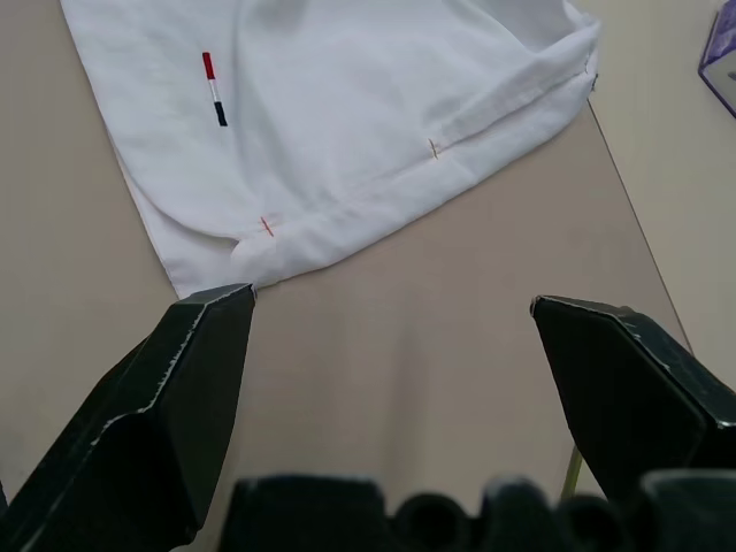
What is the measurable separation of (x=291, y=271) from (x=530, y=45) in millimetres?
226

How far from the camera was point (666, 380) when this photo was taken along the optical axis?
6.2 cm

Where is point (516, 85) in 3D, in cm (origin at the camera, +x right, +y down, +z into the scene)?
(9.1, -11.2, 26.7)

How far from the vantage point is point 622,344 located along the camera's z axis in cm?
7.0

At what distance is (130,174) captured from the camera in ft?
0.538

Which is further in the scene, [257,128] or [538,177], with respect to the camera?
[538,177]

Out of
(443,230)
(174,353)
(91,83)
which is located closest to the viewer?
(174,353)

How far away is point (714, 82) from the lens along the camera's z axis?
16.07 inches

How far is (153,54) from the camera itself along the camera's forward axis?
17.7 centimetres

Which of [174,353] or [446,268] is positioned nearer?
[174,353]

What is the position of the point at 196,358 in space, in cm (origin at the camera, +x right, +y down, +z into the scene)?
(-2.4, 1.2, 6.6)

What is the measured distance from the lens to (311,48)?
20.9cm

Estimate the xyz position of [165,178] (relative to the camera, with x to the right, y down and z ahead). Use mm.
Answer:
(-71, -34, 162)

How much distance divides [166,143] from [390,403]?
0.136m

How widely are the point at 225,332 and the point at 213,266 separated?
9.5 centimetres

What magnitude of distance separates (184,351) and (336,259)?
0.448 feet

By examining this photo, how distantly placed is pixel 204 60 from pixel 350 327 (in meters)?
0.126

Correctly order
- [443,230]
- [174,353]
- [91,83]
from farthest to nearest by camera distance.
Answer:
[443,230], [91,83], [174,353]

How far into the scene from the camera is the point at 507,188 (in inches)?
10.09

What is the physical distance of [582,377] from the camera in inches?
3.24

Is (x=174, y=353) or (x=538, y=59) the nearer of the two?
(x=174, y=353)

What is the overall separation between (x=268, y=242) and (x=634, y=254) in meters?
0.243

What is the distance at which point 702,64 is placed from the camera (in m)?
0.406
